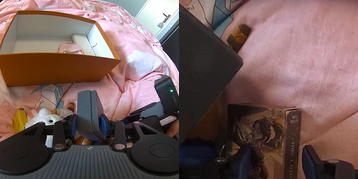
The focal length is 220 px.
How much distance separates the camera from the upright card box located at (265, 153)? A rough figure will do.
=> 132 millimeters
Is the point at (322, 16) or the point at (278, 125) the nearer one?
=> the point at (278, 125)
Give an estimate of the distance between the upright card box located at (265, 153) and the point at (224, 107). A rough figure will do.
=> 66 millimeters
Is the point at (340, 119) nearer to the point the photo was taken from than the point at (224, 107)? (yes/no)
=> yes
